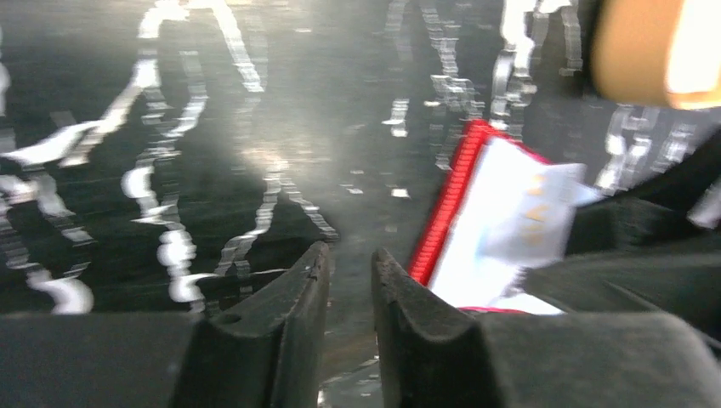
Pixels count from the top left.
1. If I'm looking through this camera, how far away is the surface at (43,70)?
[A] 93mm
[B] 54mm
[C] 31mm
A
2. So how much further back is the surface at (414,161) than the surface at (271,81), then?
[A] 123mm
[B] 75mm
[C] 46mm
C
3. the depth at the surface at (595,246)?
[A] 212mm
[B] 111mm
A
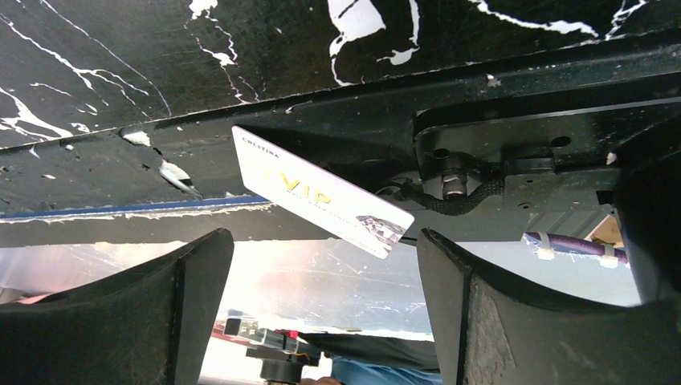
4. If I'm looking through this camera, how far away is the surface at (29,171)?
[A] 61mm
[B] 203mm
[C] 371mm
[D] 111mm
B
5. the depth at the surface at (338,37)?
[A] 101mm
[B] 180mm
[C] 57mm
A
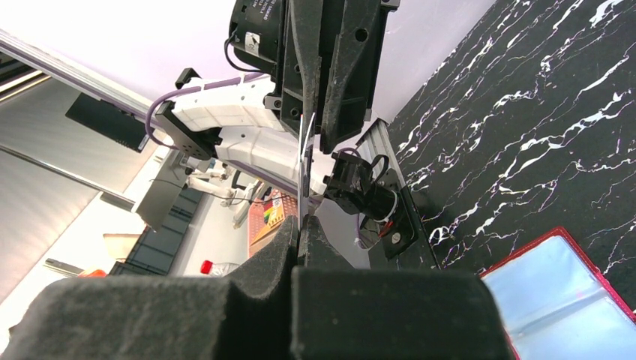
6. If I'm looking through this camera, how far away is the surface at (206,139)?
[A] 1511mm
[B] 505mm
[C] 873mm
B
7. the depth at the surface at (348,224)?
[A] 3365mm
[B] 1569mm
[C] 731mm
C
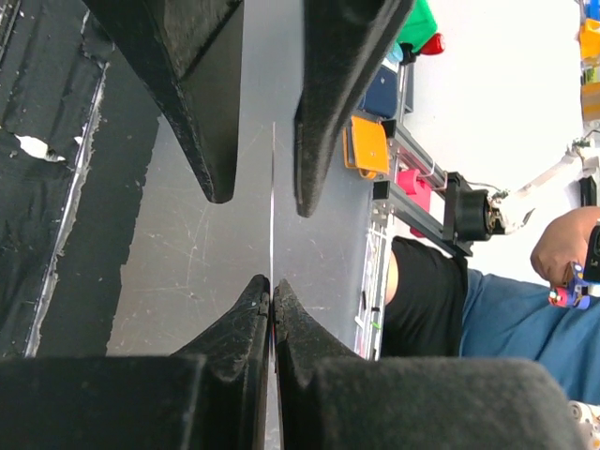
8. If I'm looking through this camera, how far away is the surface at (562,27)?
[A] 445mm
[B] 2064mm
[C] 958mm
B
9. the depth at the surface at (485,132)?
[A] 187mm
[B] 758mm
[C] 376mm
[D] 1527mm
D
